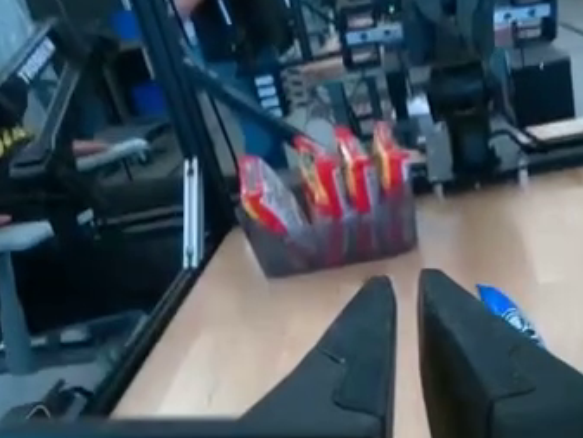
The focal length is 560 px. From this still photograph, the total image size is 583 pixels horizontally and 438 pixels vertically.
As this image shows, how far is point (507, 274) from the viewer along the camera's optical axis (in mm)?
504

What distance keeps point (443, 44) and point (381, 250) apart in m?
0.24

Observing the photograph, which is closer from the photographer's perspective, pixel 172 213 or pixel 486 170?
pixel 486 170

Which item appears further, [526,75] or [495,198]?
[526,75]

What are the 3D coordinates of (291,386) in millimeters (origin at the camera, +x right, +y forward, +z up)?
(0, 65, -19)

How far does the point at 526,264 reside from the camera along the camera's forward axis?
20.10 inches

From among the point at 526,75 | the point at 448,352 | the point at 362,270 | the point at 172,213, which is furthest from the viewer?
the point at 526,75

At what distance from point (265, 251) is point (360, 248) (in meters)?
0.10

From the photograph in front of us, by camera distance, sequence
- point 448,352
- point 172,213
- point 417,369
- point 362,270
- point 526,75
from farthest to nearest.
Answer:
point 526,75, point 172,213, point 362,270, point 417,369, point 448,352

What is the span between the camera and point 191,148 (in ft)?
2.46

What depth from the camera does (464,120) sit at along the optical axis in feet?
2.25

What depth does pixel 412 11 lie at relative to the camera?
46.2cm

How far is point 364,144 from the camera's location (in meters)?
0.64

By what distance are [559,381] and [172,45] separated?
28.14 inches

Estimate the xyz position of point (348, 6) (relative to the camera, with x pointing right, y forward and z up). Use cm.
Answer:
(5.3, 50.7, 19.5)

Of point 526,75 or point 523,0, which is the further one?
point 526,75

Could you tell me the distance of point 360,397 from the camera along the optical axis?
62 mm

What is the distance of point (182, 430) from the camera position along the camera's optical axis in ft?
0.12

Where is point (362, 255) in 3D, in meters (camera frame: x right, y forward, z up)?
(0.079, 0.608, -0.039)

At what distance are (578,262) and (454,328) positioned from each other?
474 mm

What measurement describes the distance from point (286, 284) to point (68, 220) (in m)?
0.44

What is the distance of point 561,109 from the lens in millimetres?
2490

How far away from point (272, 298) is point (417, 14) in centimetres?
31.1
